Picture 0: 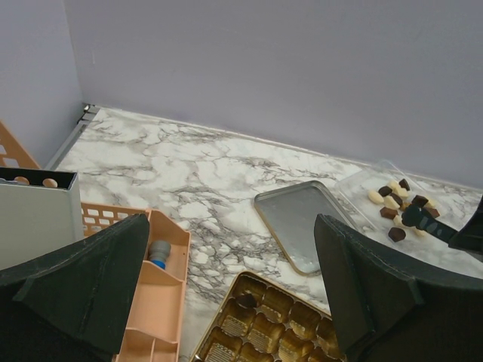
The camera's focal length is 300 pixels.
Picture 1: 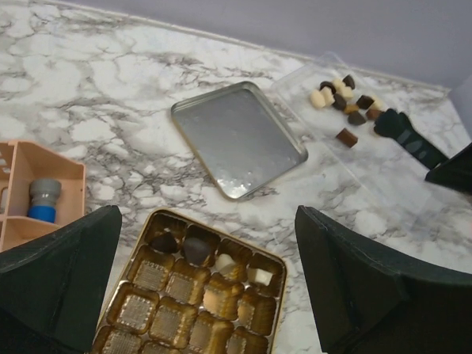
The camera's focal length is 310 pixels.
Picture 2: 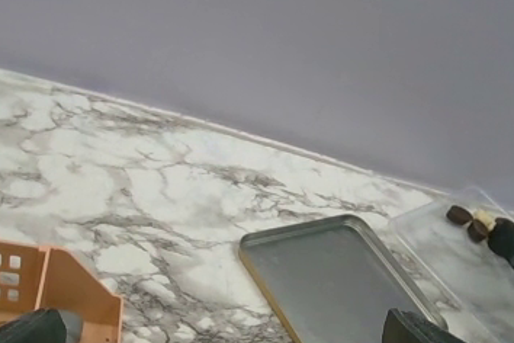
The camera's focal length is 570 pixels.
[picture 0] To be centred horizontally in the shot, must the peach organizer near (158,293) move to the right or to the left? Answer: right
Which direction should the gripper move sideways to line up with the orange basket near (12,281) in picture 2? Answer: left
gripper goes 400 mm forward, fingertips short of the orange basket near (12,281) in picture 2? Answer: No.
